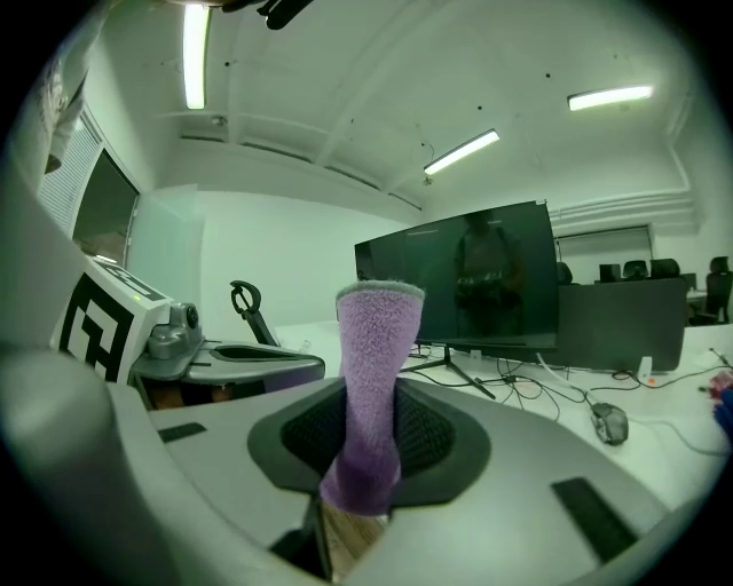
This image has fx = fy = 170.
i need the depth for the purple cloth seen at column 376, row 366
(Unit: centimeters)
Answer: Its depth is about 8.7 centimeters.
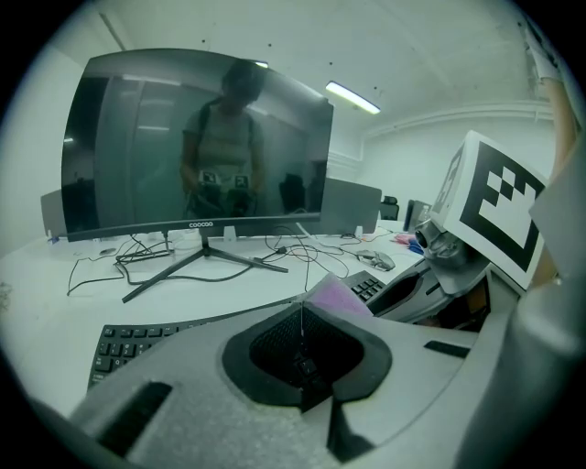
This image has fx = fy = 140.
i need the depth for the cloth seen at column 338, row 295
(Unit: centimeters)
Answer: Its depth is about 12.0 centimeters.
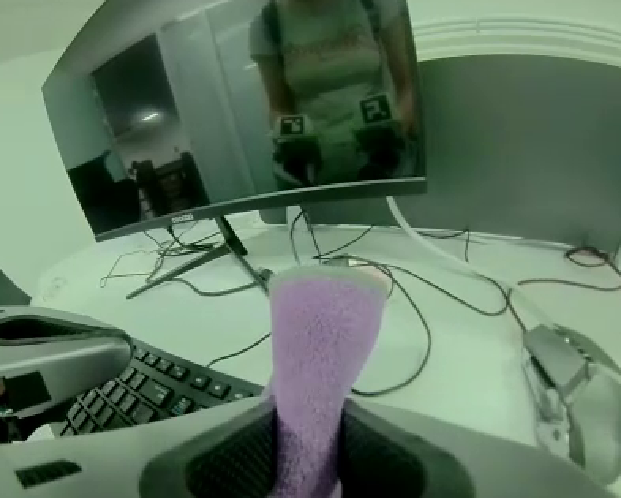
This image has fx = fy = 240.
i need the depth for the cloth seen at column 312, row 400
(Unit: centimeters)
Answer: Its depth is about 8.0 centimeters.
